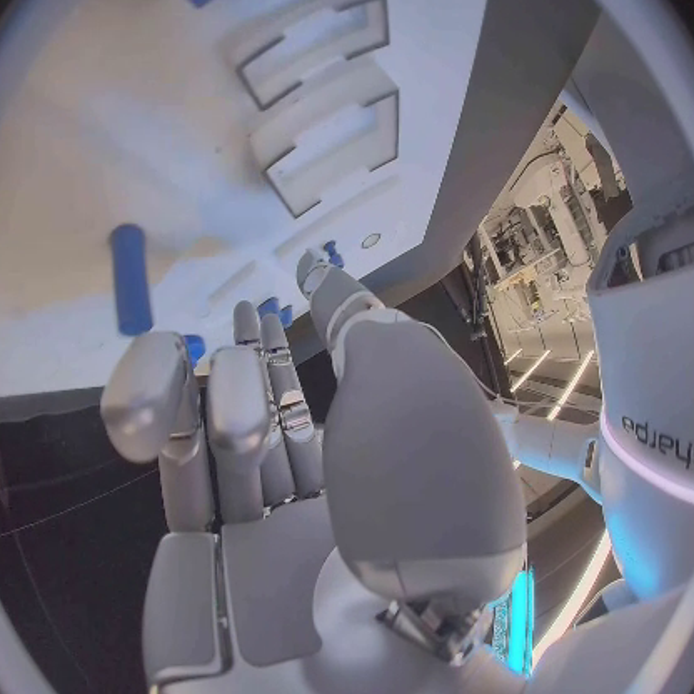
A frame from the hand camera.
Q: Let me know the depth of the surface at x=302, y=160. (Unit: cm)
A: 8.9 centimeters
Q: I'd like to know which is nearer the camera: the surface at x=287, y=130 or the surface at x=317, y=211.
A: the surface at x=287, y=130
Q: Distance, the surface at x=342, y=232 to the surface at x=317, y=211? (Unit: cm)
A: 4.1 centimeters
